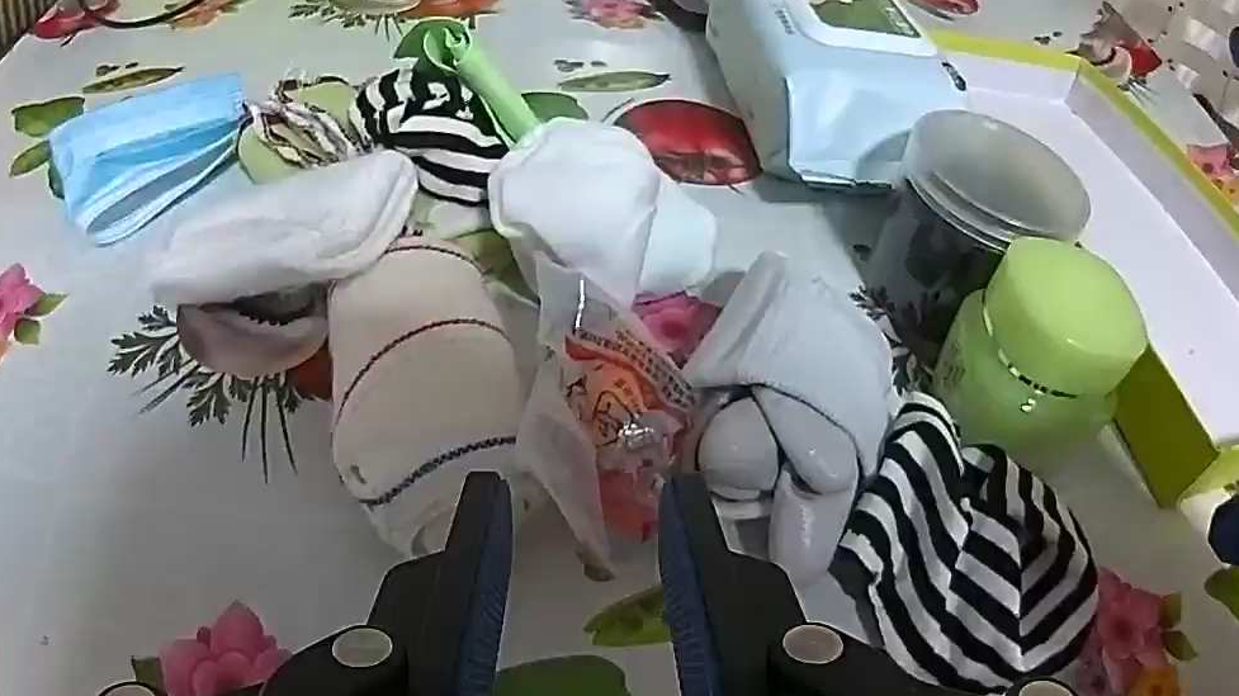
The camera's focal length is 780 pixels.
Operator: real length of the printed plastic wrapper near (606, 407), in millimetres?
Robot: Best guess, 66 mm.
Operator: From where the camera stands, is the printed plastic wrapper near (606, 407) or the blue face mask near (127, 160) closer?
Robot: Looks like the printed plastic wrapper.
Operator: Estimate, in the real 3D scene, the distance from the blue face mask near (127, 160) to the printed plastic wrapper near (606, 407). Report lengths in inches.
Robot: Looks like 8.1 in.
